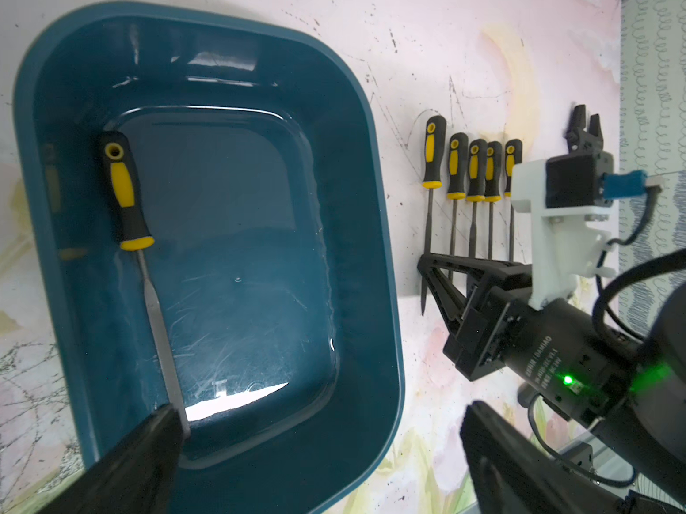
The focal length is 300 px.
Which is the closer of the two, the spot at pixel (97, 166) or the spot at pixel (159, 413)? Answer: the spot at pixel (159, 413)
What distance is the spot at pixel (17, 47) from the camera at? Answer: around 14.1 centimetres
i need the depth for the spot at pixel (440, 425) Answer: around 32.0 centimetres
